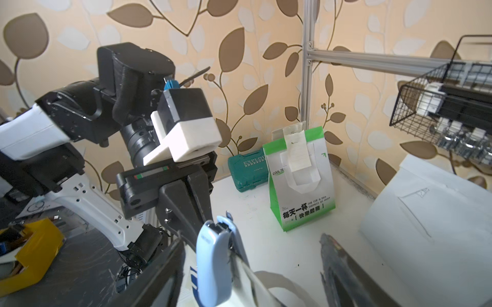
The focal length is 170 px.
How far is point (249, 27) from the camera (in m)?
0.623
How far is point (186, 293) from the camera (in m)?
0.469
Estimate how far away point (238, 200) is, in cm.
69.6
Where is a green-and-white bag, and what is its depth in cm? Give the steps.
Position in the image: (301, 189)
Edge pixels: (268, 180), (331, 172)
Size in the image = √((331 − 268)² + (180 − 172)²) = 64 px
Physical size ≈ 20.3 cm
Distance from the camera = focal length × physical size ÷ size in the image = 170 × 20.3 ÷ 64 = 53.9 cm
